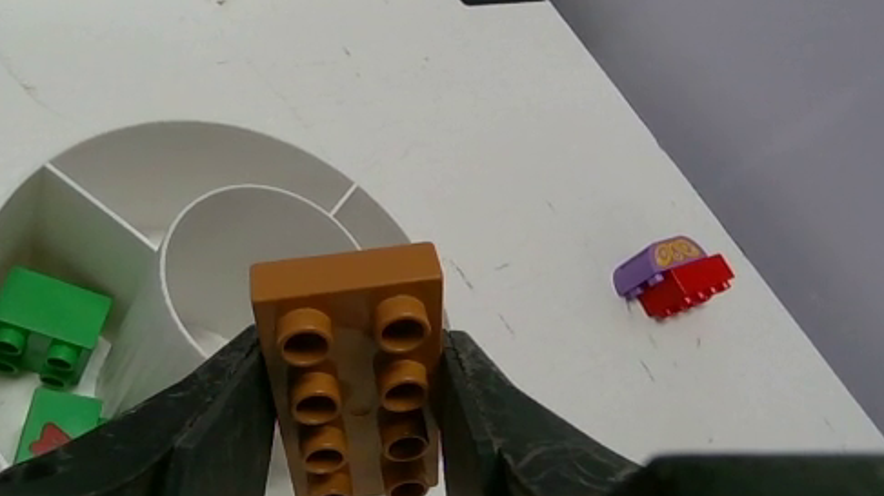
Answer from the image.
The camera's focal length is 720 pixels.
Would the green brick at 46,322 need a longer hook than the red lego at 684,286 to pull it in to the camera?
Answer: no
If the image is given a quarter turn clockwise, would the red lego at 684,286 end up above or below the green brick at 46,322?
Answer: below
To push the green brick at 46,322 toward the red lego at 684,286, should I put my hand on the left or right side of the green brick at 46,322, as seen from the camera?
Answer: left
Would a small pan to the right move the purple brick at 641,271 closer to the edge of the picture?
Answer: no
